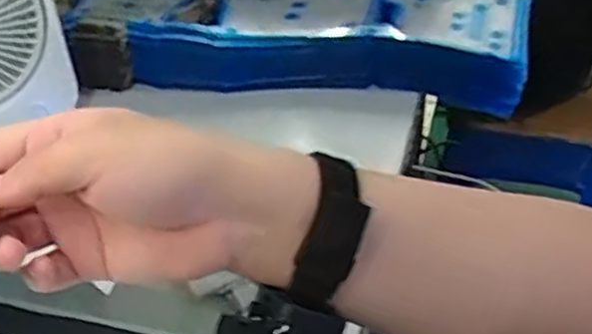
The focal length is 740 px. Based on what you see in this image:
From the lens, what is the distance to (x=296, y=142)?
742mm

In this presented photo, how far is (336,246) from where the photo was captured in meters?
0.34

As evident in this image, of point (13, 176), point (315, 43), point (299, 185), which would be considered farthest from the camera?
point (315, 43)

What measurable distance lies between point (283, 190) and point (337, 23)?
1.538 feet

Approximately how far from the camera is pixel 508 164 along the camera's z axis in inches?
56.47

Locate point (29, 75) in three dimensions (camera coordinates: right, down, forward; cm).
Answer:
(-25.4, -8.7, 68.2)

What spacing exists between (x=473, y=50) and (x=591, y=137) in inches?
36.08

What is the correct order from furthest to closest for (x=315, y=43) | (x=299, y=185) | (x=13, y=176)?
(x=315, y=43)
(x=299, y=185)
(x=13, y=176)

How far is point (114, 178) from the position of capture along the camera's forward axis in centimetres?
30.6

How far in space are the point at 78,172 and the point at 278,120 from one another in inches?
17.22

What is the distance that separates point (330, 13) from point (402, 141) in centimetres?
15.3

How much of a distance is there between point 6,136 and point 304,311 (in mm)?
157

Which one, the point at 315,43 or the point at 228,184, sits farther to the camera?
the point at 315,43

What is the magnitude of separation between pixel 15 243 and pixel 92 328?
21.8 cm

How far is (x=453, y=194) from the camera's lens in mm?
384

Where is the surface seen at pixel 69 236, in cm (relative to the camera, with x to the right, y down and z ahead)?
(-10.6, 3.3, 33.4)

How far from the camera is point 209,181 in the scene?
0.32m

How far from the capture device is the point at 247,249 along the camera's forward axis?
1.082 ft

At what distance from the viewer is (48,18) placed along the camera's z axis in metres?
0.66

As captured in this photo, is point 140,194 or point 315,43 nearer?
point 140,194

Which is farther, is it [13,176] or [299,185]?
[299,185]

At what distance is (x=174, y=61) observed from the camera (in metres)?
0.74

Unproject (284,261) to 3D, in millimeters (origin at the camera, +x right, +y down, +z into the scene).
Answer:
(-6, 43, 338)
